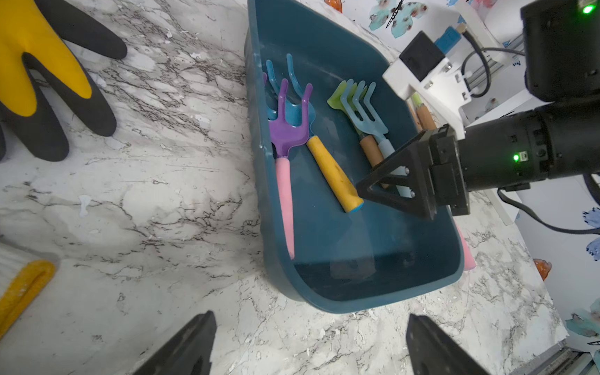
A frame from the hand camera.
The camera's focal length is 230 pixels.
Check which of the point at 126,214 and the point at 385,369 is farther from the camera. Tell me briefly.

The point at 385,369 is more distant.

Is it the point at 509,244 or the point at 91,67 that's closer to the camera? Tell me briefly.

The closer one is the point at 91,67.

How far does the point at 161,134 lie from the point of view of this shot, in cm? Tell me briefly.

That's 22.6 cm.

